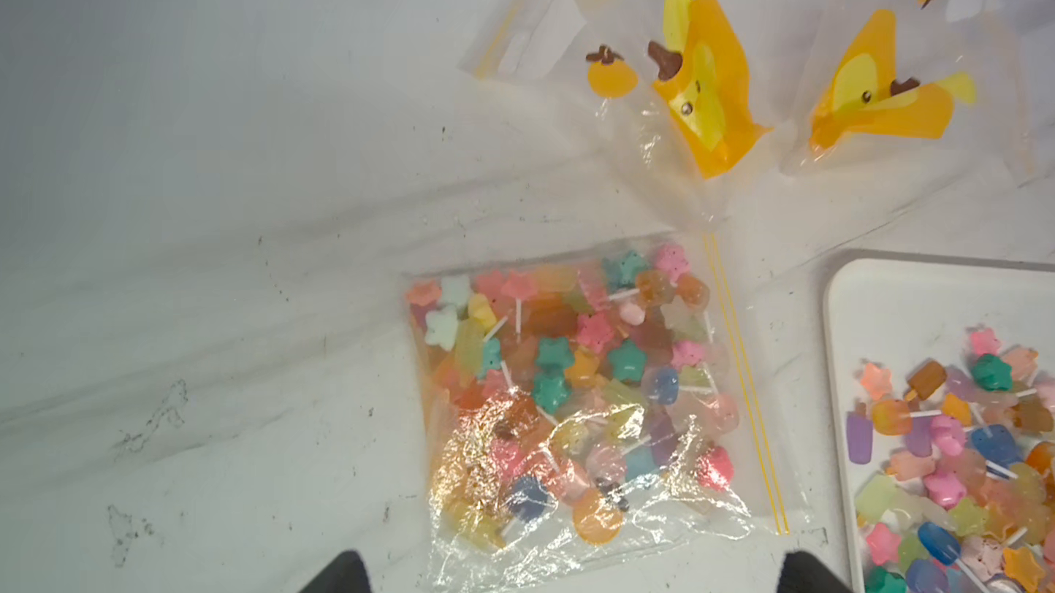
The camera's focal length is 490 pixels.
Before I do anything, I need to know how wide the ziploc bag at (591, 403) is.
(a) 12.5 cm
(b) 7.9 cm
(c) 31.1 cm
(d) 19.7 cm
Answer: d
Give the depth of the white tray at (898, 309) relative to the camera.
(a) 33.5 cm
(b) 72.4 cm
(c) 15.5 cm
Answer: a
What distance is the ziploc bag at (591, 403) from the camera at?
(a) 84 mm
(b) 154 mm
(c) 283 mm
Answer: c
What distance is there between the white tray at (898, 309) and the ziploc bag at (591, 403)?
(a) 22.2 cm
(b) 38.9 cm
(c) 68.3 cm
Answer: a
